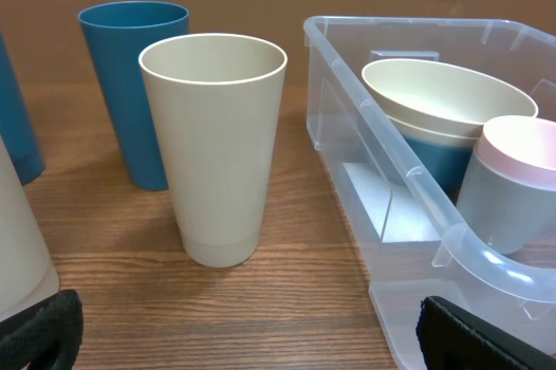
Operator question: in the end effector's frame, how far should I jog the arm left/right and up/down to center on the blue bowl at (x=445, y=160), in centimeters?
right: 17.8cm, then down: 4.6cm
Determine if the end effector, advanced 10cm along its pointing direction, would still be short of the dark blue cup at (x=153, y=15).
yes
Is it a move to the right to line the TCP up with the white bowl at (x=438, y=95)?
yes
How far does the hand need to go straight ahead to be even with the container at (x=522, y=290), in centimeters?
2.9cm
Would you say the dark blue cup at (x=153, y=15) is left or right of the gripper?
left
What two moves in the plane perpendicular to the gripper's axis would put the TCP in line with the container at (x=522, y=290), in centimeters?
right: 10.4cm, then down: 2.1cm
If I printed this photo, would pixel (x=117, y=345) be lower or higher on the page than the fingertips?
lower
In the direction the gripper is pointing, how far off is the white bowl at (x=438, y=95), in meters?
0.354m
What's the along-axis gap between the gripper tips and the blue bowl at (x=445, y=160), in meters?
0.225m
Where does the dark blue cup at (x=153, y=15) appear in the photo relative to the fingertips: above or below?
above
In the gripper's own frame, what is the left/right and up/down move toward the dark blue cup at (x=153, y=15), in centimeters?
left: 9.2cm, then up: 7.5cm
